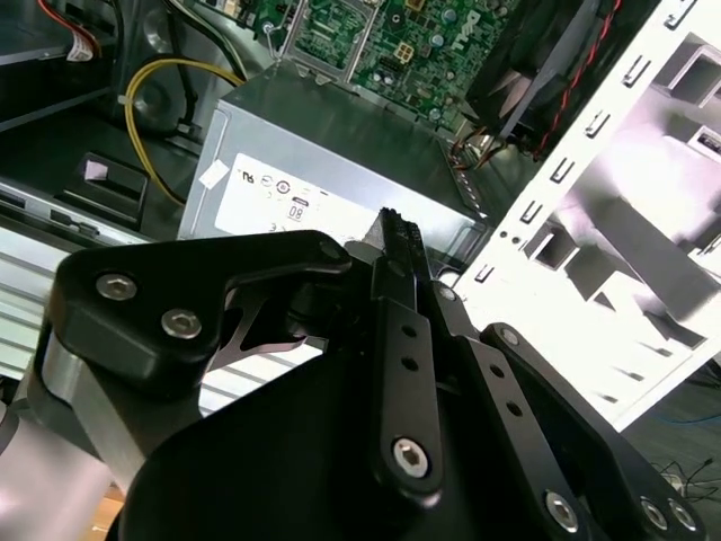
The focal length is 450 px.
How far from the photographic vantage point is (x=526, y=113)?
0.193 meters

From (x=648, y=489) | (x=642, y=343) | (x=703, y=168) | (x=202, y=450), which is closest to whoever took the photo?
(x=202, y=450)

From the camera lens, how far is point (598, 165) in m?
0.356

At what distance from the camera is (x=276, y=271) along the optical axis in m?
0.099

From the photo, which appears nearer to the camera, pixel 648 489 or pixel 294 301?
pixel 648 489

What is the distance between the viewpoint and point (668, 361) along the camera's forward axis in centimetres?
47.1

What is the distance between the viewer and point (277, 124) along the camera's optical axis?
20.2 cm

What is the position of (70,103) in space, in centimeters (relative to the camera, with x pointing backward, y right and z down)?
(-29.0, -19.0, -10.9)

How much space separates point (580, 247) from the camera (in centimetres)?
39.6

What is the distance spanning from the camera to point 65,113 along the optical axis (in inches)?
12.62

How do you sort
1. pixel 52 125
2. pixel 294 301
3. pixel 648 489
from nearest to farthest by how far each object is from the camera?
pixel 648 489
pixel 294 301
pixel 52 125

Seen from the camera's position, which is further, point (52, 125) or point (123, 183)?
point (52, 125)

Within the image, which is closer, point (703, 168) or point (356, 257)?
point (356, 257)

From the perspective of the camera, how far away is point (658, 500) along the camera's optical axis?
0.259 feet

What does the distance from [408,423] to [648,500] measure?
0.047 metres

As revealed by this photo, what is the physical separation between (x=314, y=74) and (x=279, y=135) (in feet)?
0.416

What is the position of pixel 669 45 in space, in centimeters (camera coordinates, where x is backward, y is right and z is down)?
(-16.3, 11.5, -8.2)

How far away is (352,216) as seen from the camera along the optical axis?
222 mm

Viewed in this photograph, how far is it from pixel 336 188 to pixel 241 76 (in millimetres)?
156

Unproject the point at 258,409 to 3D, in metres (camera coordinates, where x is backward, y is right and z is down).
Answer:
(-0.070, -0.016, 0.022)

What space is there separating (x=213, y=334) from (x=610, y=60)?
0.602ft

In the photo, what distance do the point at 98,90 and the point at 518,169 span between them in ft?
0.963

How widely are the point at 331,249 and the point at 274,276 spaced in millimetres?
23
